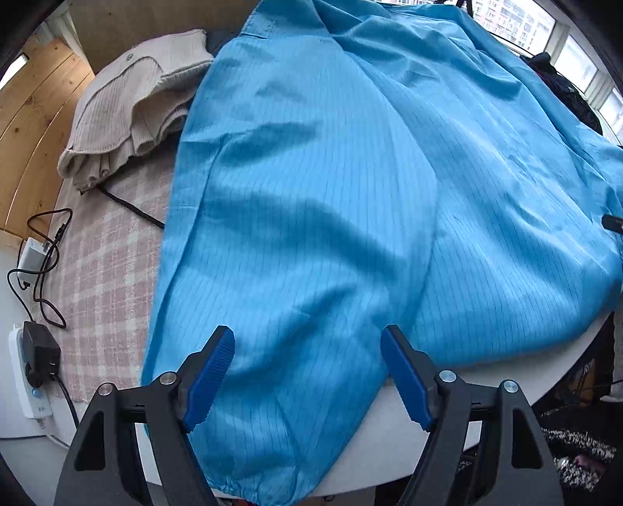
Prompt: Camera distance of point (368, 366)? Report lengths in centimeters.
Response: 12.1 centimeters

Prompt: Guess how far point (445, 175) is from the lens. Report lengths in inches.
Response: 6.2 inches

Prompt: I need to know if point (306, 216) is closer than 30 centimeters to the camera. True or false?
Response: true

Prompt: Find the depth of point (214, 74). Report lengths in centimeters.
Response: 16.4 centimeters

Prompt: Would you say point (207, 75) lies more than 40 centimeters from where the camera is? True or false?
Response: false

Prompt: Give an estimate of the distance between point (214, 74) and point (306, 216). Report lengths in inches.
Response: 7.0 inches

